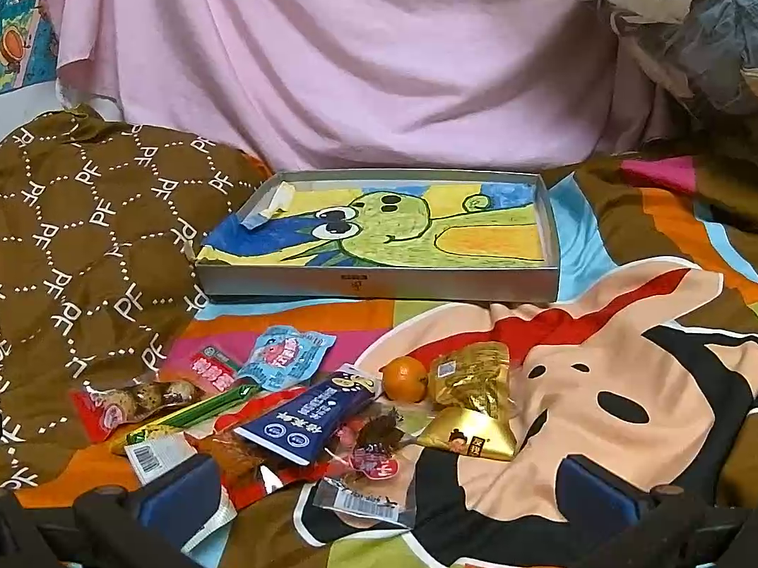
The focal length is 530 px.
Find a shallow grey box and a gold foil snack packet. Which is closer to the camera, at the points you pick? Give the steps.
Shallow grey box: at (221, 280), depth ≈ 50.6 cm
Gold foil snack packet: at (468, 382), depth ≈ 37.1 cm
Comparison: 37.1 < 50.6
Closer: gold foil snack packet
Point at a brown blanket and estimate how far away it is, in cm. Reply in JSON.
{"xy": [44, 274], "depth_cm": 44.9}
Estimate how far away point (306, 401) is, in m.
0.335
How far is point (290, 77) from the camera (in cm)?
68.1
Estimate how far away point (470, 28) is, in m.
0.676
